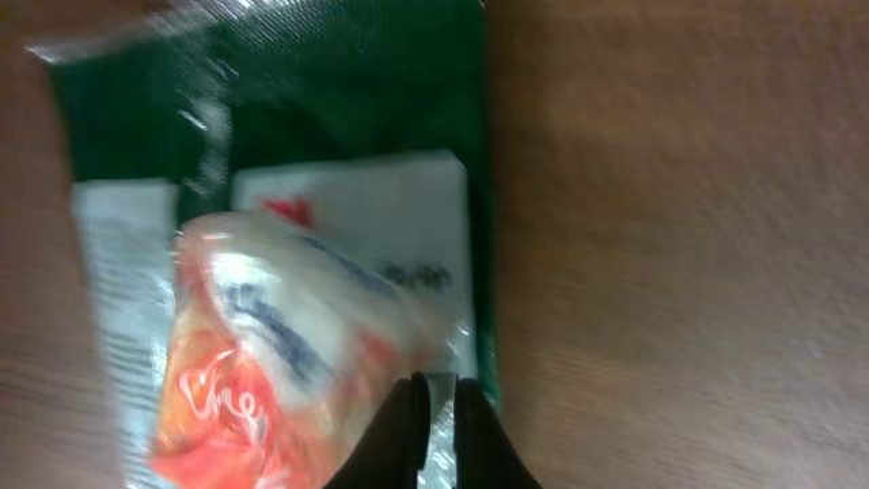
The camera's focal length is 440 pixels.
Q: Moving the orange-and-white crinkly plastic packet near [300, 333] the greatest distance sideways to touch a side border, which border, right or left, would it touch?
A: right
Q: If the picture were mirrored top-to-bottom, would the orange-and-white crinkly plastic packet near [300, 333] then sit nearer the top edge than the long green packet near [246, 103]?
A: yes
